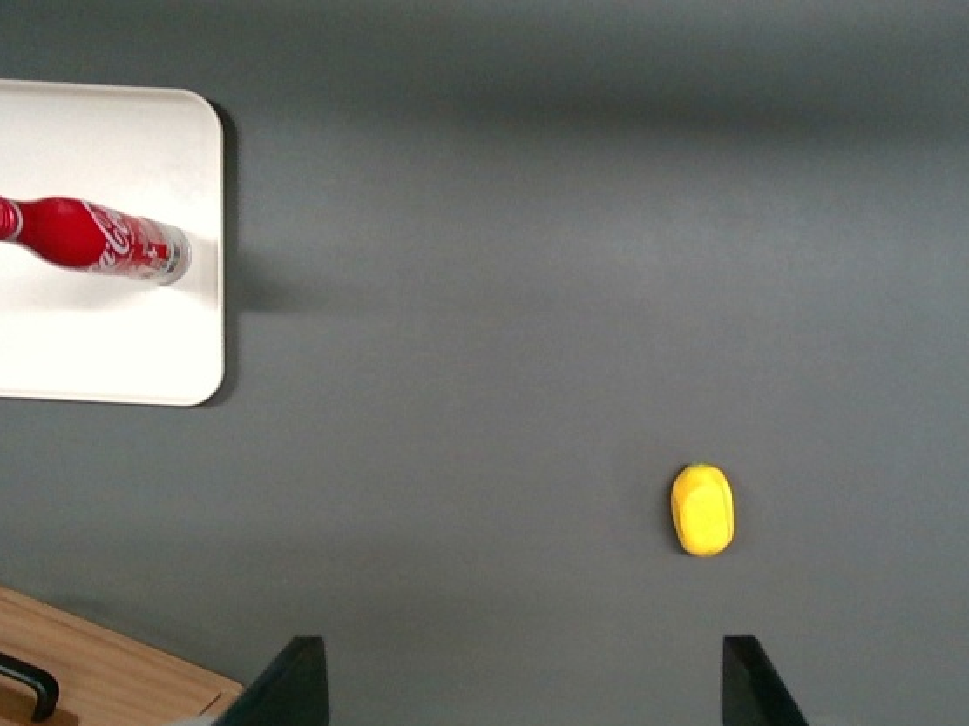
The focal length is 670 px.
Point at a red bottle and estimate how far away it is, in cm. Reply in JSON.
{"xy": [94, 239], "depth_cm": 46.7}
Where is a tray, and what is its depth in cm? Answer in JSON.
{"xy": [100, 350], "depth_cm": 58.6}
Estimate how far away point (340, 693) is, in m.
0.624
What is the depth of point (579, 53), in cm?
56.0
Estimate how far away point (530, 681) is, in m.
0.623
